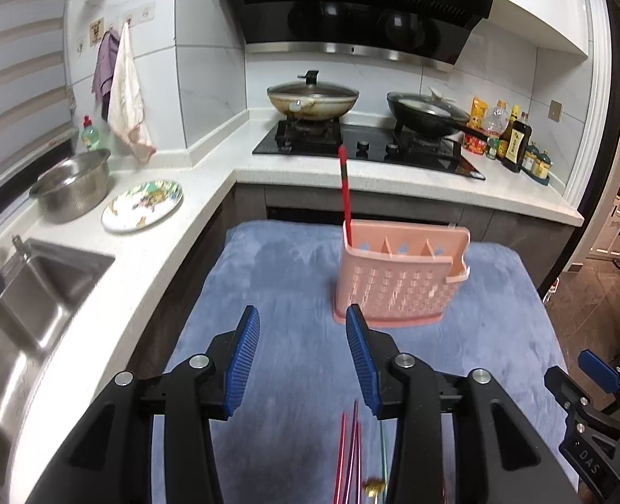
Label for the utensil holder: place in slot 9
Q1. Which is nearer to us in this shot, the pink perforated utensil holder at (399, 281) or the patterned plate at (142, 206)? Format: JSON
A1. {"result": "pink perforated utensil holder"}

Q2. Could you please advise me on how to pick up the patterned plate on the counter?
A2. Grip it gently by the rim and keep it level so it doesn't slip or chip.

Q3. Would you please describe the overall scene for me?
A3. This is a kitchen with a pale counter running along the left and back, holding a sink, a metal pot, a plate and a stove with two pans. In front is a blue-covered surface with a pink utensil holder and several thin sticks. Black robot grippers are visible along the lower part of the view.

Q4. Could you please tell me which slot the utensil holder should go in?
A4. Slot 9

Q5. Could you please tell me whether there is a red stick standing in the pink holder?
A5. Yes, there is.

